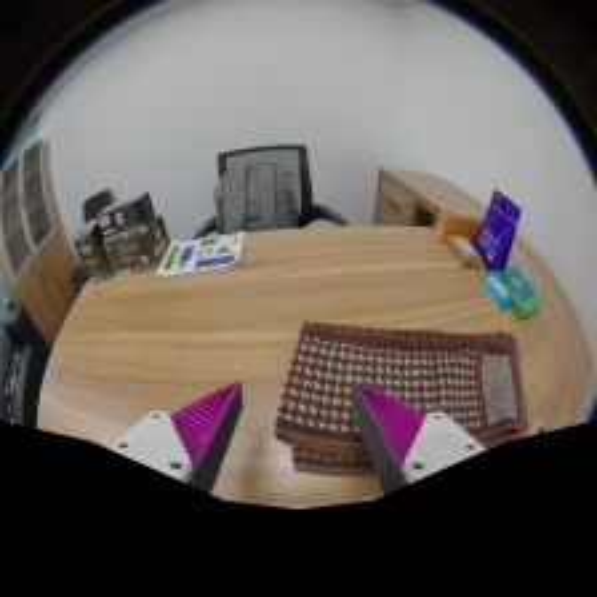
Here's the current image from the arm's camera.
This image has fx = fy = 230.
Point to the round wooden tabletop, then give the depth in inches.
(187, 334), 13 in

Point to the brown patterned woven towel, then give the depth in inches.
(393, 382), 10 in

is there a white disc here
no

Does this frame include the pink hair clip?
no

